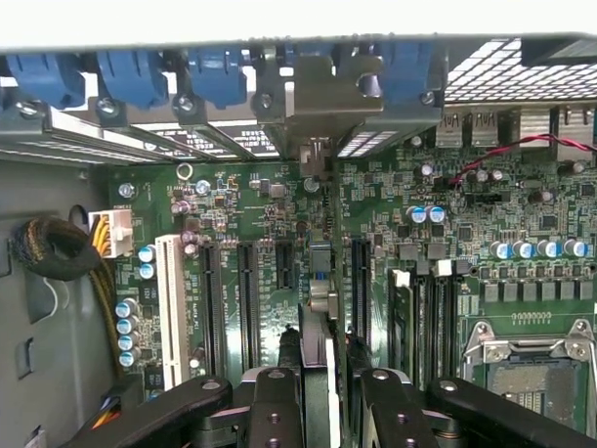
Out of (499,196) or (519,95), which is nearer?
(519,95)

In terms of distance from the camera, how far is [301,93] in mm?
95

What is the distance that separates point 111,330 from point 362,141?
0.172 m

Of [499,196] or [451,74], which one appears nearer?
[451,74]

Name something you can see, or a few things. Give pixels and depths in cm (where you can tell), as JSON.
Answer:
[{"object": "processor socket", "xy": [524, 373], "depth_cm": 21.1}, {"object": "gpu", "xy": [320, 299]}, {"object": "blue latches", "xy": [217, 74], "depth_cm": 8.5}]

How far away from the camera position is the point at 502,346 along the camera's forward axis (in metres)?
0.209

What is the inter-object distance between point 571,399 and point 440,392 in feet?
0.571

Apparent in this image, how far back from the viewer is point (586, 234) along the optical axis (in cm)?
20.7

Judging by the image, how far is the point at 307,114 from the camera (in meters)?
0.097

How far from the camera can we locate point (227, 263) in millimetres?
211

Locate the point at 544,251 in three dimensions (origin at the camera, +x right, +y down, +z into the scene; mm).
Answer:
(130, 15, 200)

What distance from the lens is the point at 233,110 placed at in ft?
0.326

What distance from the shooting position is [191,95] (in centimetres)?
9.6

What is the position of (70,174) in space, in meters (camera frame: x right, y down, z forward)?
(-0.111, -0.024, 0.187)

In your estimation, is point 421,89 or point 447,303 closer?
point 421,89

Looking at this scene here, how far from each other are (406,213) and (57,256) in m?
0.166

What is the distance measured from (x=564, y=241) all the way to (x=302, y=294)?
0.481ft

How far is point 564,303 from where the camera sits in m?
0.209
